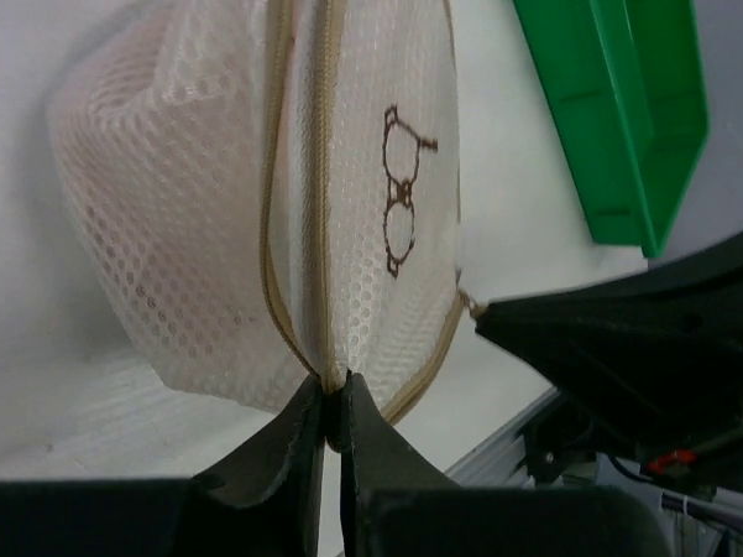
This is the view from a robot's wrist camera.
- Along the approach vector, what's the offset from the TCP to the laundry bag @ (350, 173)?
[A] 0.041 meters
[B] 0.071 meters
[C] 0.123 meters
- [A] 0.041 meters
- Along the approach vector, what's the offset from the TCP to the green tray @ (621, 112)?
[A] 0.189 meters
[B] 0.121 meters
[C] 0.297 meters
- [C] 0.297 meters
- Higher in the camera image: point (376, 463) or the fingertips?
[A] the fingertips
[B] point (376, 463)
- [A] the fingertips
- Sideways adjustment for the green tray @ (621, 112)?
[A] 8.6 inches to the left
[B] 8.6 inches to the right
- [B] 8.6 inches to the right
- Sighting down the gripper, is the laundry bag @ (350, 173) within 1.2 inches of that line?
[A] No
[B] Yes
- [A] No
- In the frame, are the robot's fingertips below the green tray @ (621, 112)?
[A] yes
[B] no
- [A] yes
